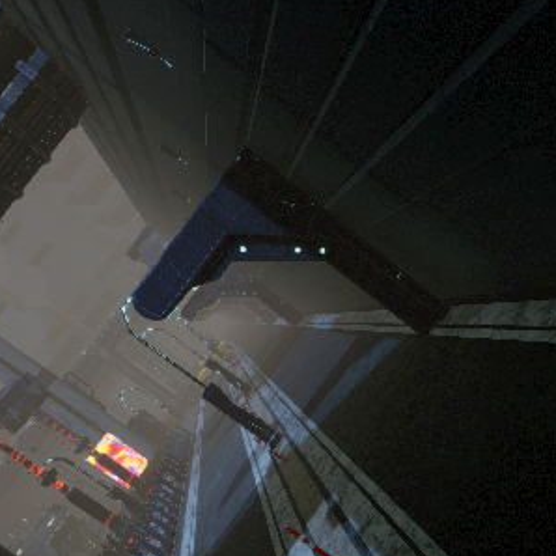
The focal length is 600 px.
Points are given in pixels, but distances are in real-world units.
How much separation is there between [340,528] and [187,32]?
7.78 m

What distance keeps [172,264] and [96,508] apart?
16.1 m

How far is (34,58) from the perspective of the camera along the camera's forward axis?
15717 mm

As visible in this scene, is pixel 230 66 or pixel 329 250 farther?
pixel 329 250

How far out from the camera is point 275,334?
1385 inches

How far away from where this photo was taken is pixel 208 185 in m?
17.0

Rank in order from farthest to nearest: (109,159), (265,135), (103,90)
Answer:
(109,159) > (103,90) > (265,135)

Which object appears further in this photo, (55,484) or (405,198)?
(55,484)

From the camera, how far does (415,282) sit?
11.4 metres

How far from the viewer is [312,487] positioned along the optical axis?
11206 mm

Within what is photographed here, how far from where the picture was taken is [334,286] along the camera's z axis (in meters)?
18.7

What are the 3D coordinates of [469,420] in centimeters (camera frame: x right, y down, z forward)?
(255, 192, 778)

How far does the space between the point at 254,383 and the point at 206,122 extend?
1904 centimetres

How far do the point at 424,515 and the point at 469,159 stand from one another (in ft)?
13.8

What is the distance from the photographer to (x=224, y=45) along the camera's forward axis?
812 cm

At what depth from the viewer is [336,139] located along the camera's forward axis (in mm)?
8261

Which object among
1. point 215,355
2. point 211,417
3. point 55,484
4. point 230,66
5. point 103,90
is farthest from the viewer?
point 215,355

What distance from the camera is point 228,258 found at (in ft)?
37.0

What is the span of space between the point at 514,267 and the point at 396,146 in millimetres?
2721

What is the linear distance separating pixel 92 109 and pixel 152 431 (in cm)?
3109

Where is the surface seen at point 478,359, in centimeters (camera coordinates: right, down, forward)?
(301, 124, 885)

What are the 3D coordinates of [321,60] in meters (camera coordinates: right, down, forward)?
(0.48, -2.32, 6.74)

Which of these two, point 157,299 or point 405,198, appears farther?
point 157,299
